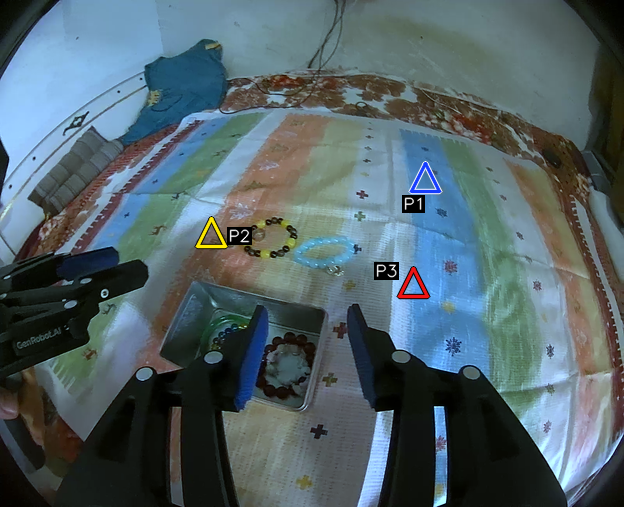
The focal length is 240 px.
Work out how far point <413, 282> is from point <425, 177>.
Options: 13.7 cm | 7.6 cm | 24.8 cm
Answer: 24.8 cm
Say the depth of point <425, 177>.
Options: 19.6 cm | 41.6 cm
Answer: 41.6 cm
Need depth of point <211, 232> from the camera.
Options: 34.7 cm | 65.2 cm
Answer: 34.7 cm
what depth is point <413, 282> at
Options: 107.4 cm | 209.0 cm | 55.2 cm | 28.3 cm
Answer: 28.3 cm
